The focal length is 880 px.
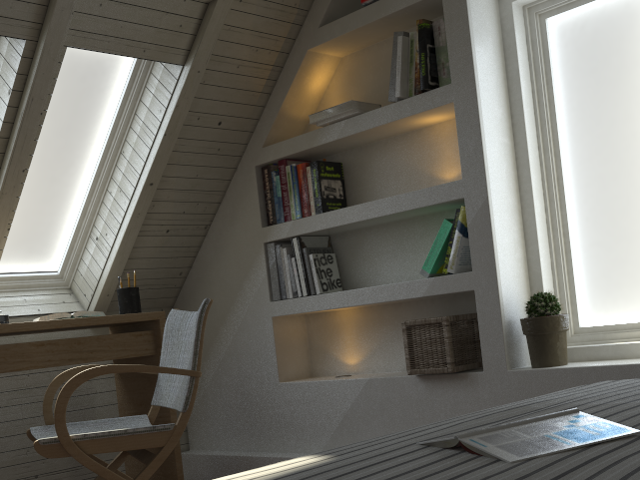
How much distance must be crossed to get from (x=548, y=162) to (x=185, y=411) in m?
1.59

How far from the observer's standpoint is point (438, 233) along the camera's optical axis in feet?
10.5

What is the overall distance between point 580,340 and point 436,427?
1667 mm

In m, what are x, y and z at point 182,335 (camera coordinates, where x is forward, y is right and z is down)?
(2.82, -0.45, 0.31)

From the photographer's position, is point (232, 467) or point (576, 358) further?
point (232, 467)

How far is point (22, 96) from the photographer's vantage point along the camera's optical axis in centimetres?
302

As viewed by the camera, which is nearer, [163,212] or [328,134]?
[328,134]

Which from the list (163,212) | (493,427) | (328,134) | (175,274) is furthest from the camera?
(175,274)

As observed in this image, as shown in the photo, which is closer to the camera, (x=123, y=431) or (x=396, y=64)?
(x=123, y=431)

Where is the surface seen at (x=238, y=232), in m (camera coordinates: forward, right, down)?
(3.91, -0.36, -0.03)

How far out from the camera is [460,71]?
3100 millimetres

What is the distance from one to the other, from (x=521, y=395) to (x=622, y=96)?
3.52ft

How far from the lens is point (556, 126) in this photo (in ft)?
10.5

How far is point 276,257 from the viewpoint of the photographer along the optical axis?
3.76 meters

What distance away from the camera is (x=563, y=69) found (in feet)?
10.6

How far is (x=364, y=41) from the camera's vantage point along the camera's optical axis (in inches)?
141

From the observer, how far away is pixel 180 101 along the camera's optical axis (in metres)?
3.41

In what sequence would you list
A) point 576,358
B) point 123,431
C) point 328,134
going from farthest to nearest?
point 328,134
point 576,358
point 123,431

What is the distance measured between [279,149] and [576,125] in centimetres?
120

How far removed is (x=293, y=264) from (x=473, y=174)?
95 cm

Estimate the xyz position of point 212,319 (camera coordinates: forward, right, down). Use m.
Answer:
(4.04, -0.50, 0.37)

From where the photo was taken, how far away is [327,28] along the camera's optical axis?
3.53 metres

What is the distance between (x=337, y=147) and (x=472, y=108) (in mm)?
731
